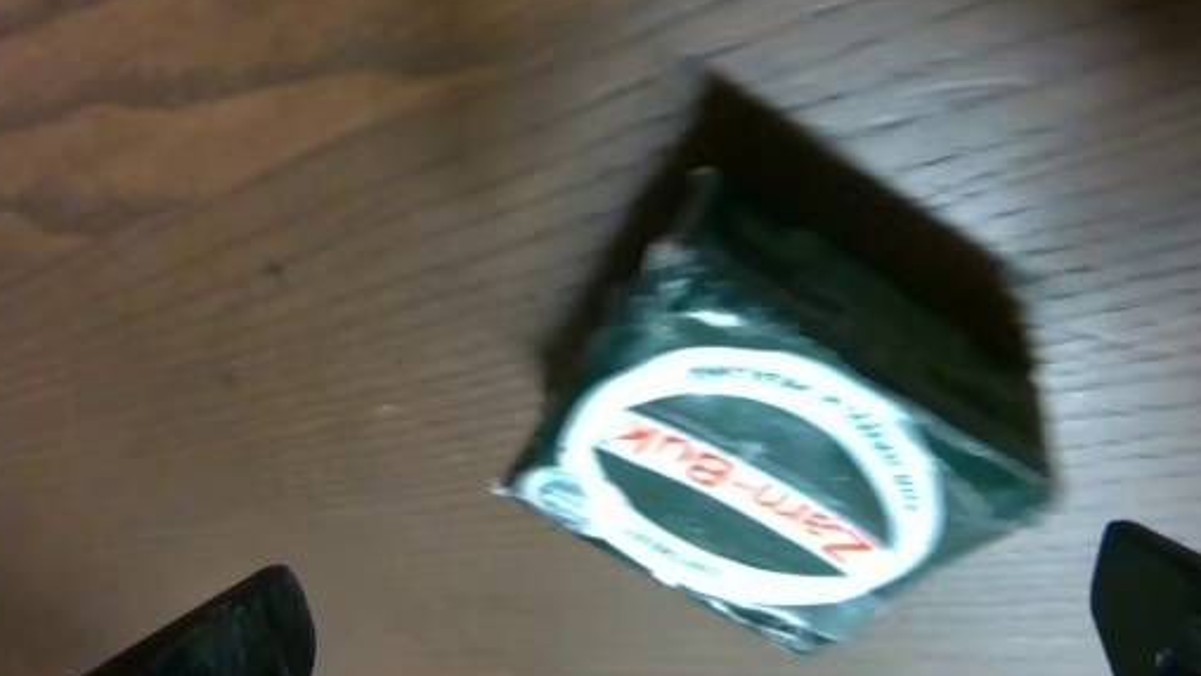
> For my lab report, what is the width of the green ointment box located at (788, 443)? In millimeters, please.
about 60 mm
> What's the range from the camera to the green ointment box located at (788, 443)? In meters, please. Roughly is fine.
about 0.10 m
